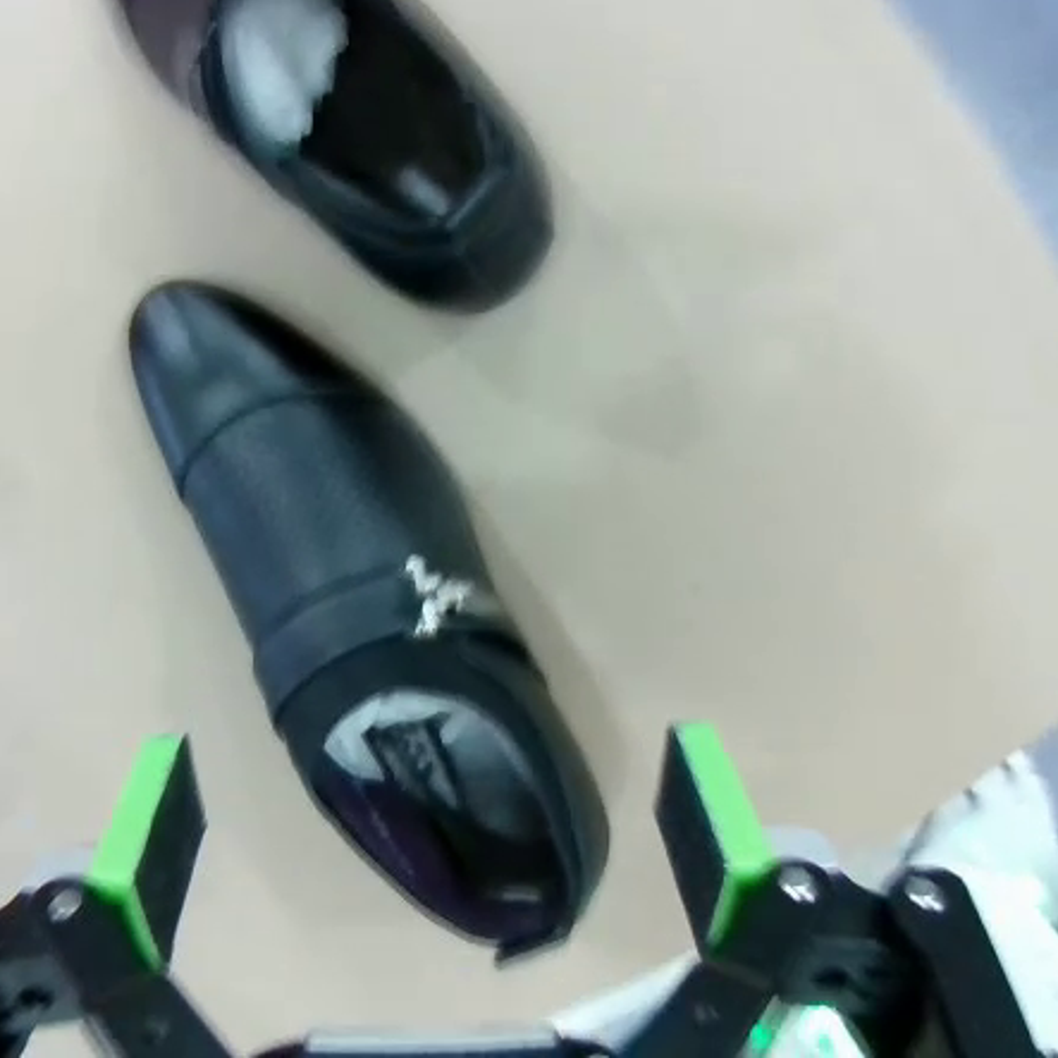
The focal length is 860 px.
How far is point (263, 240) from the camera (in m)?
0.328
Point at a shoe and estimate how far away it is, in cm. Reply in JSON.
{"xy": [378, 689], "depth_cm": 24.5}
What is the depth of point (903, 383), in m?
0.302
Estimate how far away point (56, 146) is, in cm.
33.5
